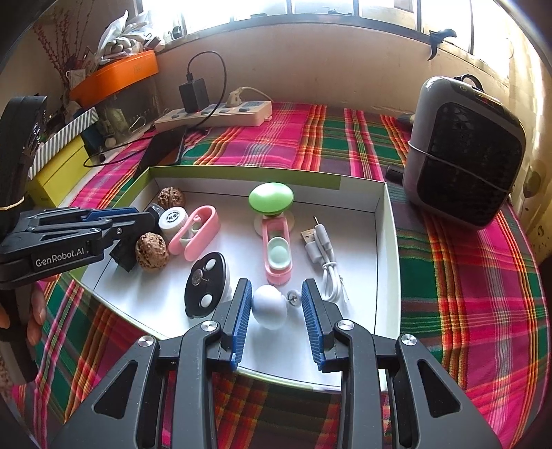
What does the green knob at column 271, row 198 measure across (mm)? 33 mm
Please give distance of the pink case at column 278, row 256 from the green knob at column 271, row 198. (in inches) 1.8 in
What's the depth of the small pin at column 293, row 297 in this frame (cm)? 12.9 cm
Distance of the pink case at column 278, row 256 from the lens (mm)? 132 mm
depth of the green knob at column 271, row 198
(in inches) 6.0 in
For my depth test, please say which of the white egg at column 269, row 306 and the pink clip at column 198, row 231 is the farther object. the pink clip
